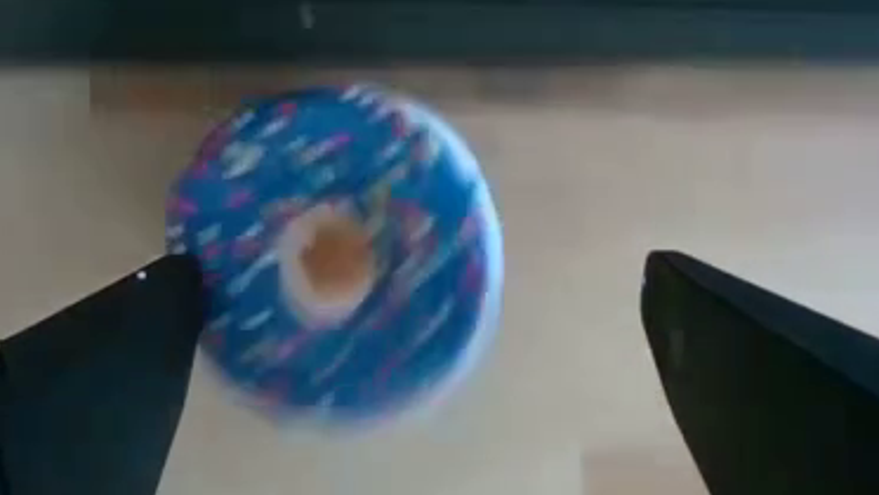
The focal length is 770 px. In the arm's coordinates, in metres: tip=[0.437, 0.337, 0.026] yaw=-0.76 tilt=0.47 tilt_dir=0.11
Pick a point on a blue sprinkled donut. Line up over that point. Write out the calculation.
Blue sprinkled donut: at (331, 218)
Going straight down, the gripper lands at: (429, 291)
Error right in the image ≈ -0.015 m
Error up in the image ≈ 0.011 m
Image right, in the arm's axes = (cos(yaw), sin(yaw)) = (cos(-0.76), sin(-0.76)) = (0.725, -0.689)
Image up, in the arm's axes = (-sin(yaw), cos(yaw)) = (0.689, 0.725)
Move = error right × image right + error up × image up = -0.015 × (0.725, -0.689) + 0.011 × (0.689, 0.725) = (-0.003, 0.018) m
Target = tip + move = (0.437, 0.337) + (-0.003, 0.018) = (0.434, 0.355) m
Distance to move = √((-0.003)² + 0.018²) = 0.018 m
Lined up before moving (within 0.02 m)? 0.018 < 0.02, so yes
